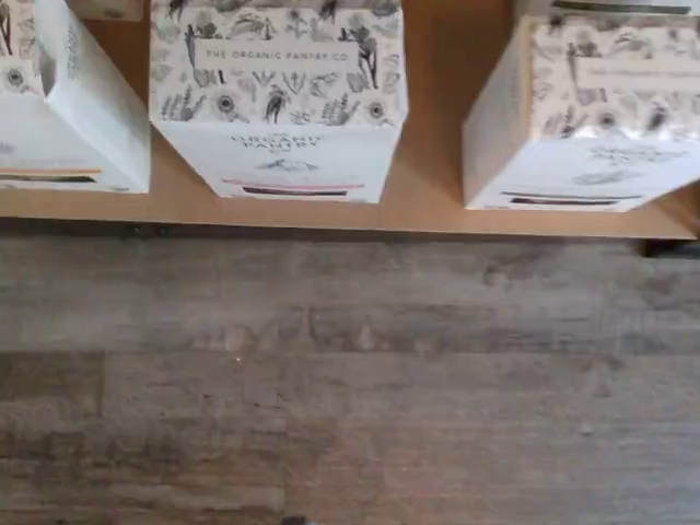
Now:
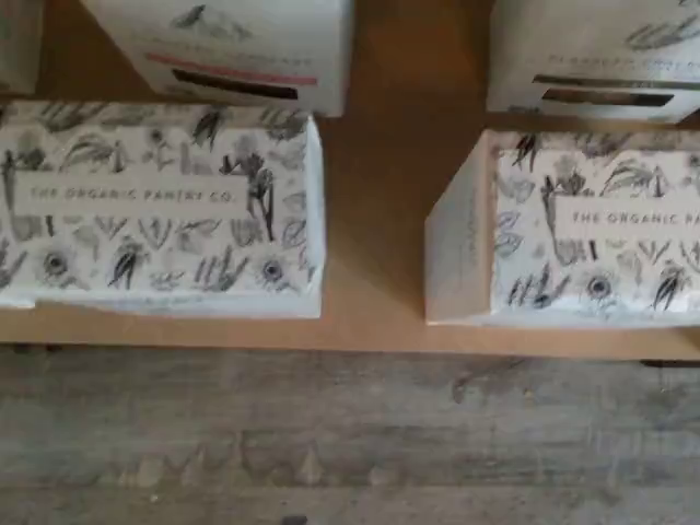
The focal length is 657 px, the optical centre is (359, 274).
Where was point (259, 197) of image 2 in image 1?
[366, 57]
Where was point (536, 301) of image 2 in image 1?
[563, 131]
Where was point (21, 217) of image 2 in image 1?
[200, 70]
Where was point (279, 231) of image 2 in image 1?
[381, 81]
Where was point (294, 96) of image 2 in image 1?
hidden
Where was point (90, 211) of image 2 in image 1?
[249, 67]
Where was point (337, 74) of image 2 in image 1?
out of view
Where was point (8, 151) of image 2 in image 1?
[189, 25]
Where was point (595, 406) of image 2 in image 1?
[602, 290]
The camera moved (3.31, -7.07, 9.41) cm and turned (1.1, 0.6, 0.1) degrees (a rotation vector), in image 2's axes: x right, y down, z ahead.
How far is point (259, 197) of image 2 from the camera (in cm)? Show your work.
Same point in image 1: (366, 57)
Lens distortion: small
Corrected for the turn = (366, 57) rotated by (-1.1, -0.6, -0.1) degrees = (359, 71)
Disparity in y = 71 - 197 = -126 px
Pixels from centre = 71 - 274 = -203 px
Depth = (focal length × move down - pixels from centre × move ahead) / disparity = (657 × (-7.07) - (-203) × 9.41) / (-126) = (-4644.99 - (-1910.23)) / (-126) = -2734.76 / (-126) = 21.7 cm
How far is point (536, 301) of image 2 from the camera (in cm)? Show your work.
Same point in image 1: (563, 131)
Lens distortion: small
Corrected for the turn = (563, 131) rotated by (-1.1, -0.6, -0.1) degrees = (554, 144)
Disparity in y = 144 - 301 = -157 px
Pixels from centre = 144 - 274 = -130 px
Depth = (focal length × move down - pixels from centre × move ahead) / disparity = (657 × (-7.07) - (-130) × 9.41) / (-157) = (-4644.99 - (-1223.3)) / (-157) = -3421.69 / (-157) = 21.8 cm
